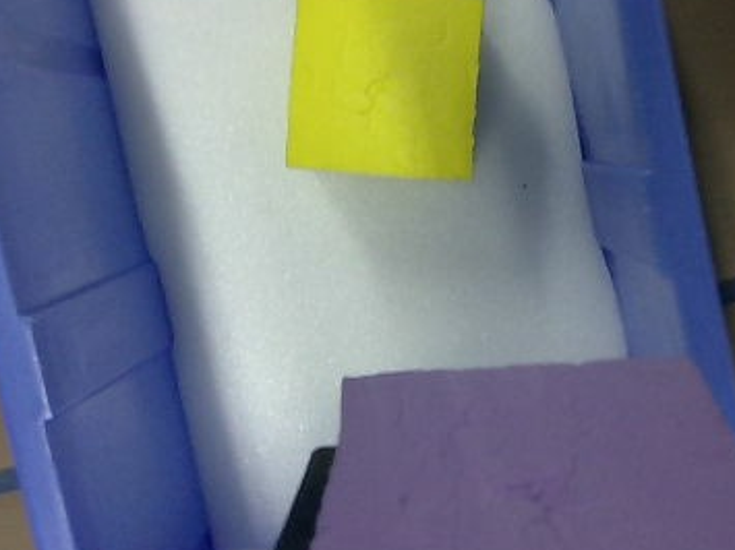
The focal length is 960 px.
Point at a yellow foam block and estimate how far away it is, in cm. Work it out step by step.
Position in the image: (386, 69)
Opposite edges: (291, 74), (477, 87)
Apparent span = √((477 − 291)² + (87 − 74)²) = 186 px
Real span ≈ 6.1 cm
Distance from the camera = focal length × real span ÷ apparent span = 960 × 6.1 ÷ 186 = 31.5 cm
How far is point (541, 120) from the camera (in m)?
0.368
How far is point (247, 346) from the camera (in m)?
0.370
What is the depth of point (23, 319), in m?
0.271
